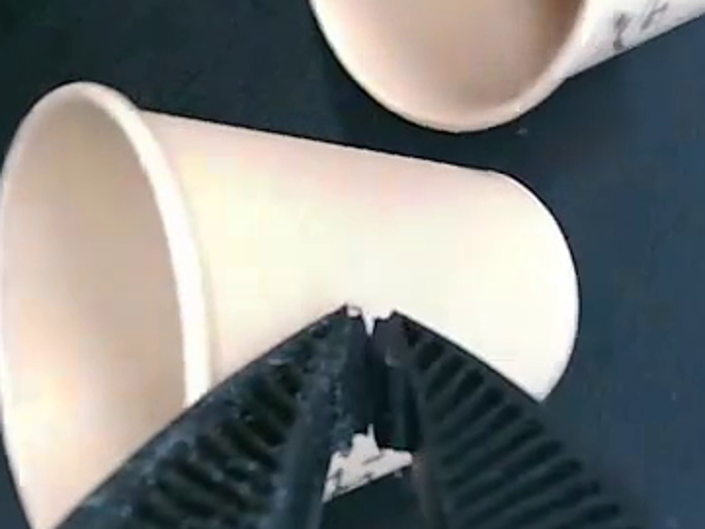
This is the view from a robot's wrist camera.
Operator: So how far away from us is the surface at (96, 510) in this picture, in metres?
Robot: 0.10 m
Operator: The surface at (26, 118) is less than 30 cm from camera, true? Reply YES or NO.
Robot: YES
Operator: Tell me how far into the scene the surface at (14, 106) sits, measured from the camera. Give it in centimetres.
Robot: 15 cm
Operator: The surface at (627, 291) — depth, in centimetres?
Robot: 24 cm
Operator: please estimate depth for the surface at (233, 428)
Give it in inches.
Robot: 4 in
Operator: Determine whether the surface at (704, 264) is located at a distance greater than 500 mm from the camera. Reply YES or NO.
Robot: NO
